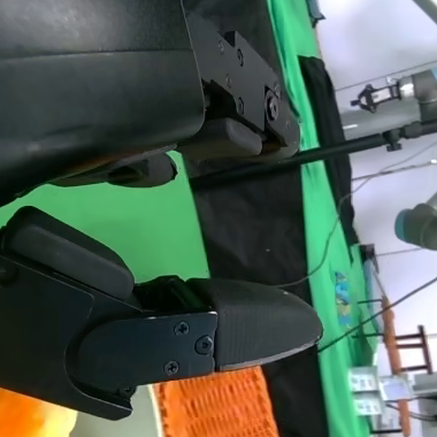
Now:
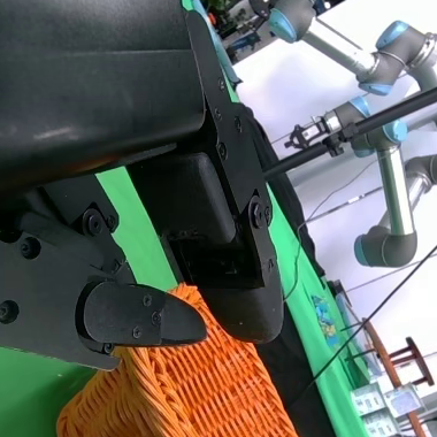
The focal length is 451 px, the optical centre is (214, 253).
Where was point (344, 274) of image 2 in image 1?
[379, 239]
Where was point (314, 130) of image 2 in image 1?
[385, 93]
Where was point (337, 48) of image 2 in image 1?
[435, 4]
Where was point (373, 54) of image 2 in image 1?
out of view
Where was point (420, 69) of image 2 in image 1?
out of view
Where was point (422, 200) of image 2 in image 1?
out of view
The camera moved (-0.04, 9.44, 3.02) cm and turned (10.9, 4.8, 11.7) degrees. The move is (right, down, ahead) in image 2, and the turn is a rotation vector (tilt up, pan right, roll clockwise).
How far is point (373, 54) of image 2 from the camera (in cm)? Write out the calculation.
Same point in image 1: out of view, so can't triangulate
Depth by eye ≈ 157.6 cm
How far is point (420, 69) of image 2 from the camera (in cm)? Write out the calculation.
Same point in image 1: out of view, so can't triangulate
Depth by eye ≈ 157.4 cm
